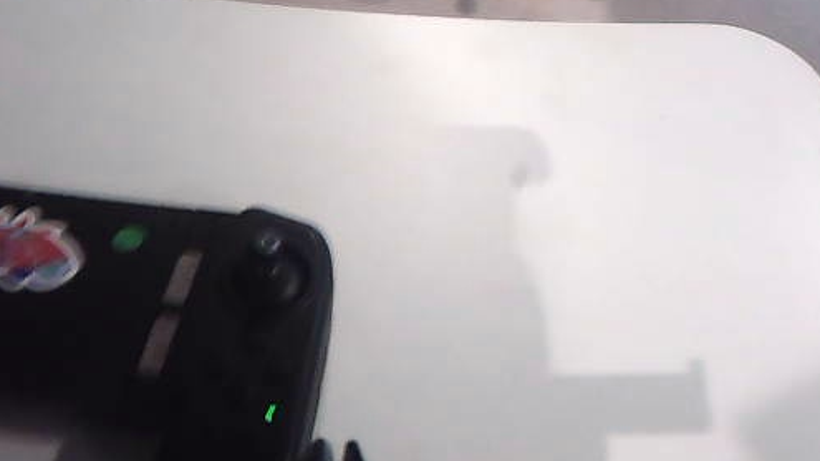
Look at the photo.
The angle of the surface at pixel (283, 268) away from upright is 78°.
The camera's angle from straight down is 36°.
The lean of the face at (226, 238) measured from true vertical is 59°.
